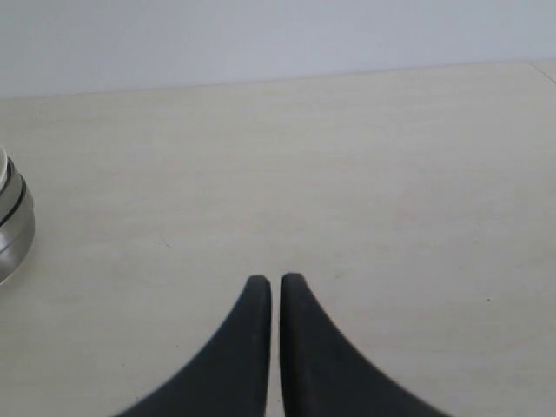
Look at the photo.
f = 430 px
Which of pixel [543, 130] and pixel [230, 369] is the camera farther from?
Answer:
pixel [543, 130]
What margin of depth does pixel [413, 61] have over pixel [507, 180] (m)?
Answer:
0.236 m
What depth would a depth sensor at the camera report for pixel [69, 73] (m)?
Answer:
0.657 m
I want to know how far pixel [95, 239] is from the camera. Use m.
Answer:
0.395 m
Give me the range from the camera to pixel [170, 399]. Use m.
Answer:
0.062 m
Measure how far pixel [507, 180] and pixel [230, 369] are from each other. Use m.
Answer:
0.428 m
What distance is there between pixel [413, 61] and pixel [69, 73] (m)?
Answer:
0.527 m
